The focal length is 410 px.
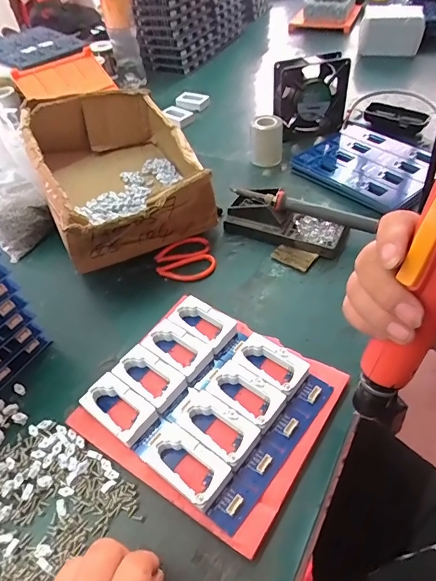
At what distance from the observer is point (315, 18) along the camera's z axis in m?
1.074

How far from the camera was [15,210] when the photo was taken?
586mm

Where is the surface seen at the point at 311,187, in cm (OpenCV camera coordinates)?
(14.4, -15.6, 63.0)

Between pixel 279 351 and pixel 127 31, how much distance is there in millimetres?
807

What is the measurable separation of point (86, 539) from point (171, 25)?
0.998 metres

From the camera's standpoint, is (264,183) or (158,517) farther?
(264,183)

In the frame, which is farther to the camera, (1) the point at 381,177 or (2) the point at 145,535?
(1) the point at 381,177

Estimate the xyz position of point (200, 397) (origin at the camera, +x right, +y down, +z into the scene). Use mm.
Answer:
(-16, 101, 382)

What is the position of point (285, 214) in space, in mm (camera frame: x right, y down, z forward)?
(92, -102, 554)

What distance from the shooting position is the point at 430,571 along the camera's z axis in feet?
1.088

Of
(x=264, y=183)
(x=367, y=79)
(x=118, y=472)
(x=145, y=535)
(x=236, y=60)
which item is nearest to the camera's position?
(x=145, y=535)

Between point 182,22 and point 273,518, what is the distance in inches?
40.30

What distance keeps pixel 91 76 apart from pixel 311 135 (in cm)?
45.8

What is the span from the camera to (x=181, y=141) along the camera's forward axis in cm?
59.1

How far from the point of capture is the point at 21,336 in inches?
17.62

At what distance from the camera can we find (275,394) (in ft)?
1.229

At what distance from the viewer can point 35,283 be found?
0.547m

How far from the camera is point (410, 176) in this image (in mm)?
596

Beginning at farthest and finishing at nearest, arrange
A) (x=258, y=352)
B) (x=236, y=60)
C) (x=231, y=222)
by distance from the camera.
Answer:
(x=236, y=60), (x=231, y=222), (x=258, y=352)

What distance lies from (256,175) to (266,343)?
351 millimetres

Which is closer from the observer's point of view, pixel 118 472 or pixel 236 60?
pixel 118 472

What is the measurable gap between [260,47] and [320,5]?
0.662ft

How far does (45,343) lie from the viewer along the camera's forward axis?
1.568ft
